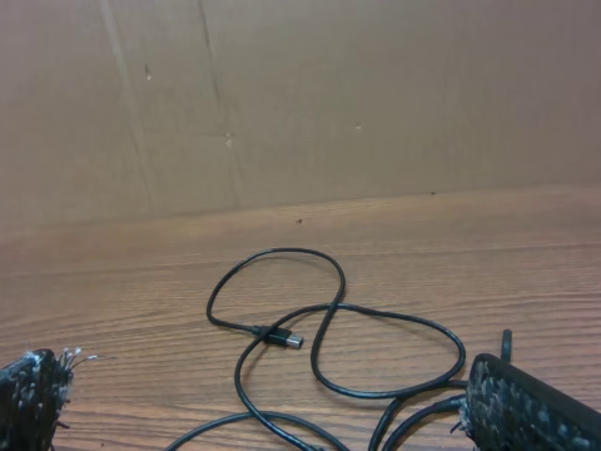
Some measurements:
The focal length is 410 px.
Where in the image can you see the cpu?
not visible
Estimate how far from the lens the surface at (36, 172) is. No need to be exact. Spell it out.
sixty-five centimetres
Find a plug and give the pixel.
(284, 338)
